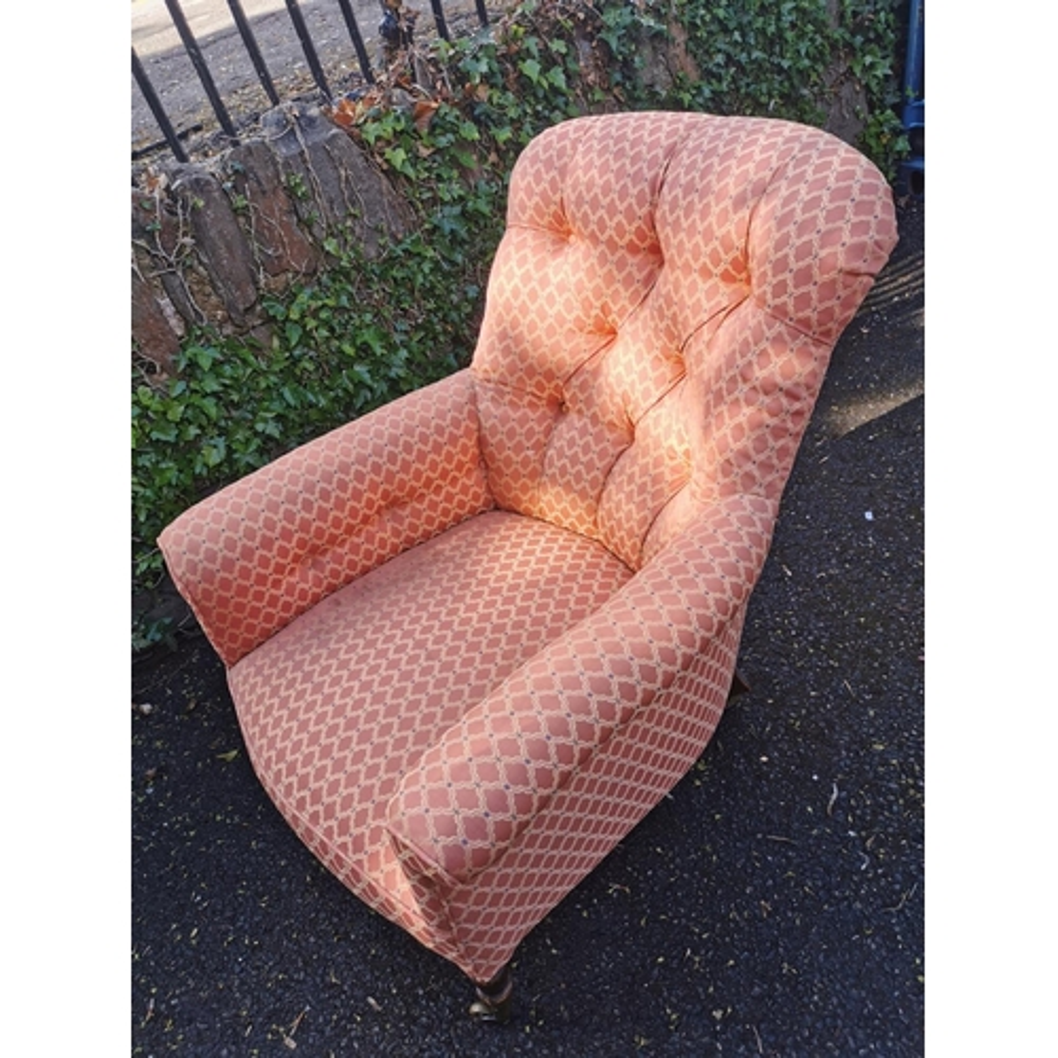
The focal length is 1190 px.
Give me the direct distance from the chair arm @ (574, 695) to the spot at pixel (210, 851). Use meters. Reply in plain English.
They're about 0.71 meters apart.

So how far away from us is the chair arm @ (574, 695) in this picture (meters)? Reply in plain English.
1.09 meters or so.

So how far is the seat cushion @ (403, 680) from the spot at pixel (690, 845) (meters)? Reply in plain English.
My estimate is 0.43 meters.

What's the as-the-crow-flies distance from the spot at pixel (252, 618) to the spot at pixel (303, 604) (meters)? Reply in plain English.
It comes to 0.07 meters.

